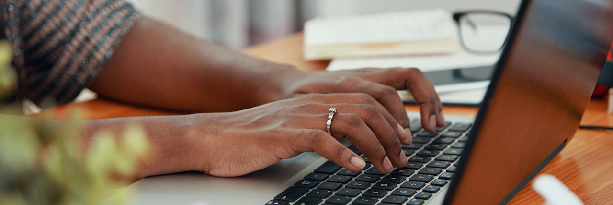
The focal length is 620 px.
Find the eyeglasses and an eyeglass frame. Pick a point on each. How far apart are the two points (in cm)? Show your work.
Eyeglasses: at (483, 30), depth ≈ 80.4 cm
Eyeglass frame: at (467, 12), depth ≈ 77.4 cm
Difference across the image ≈ 3.4 cm
Depth difference = 80.4 - 77.4 = 3.0 cm
Distance = √(difference across the image² + depth difference²) = √(3.4² + 3.0²) = 4.5 cm
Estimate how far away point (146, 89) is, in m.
0.622
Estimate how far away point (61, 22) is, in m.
0.605
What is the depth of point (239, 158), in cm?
45.4
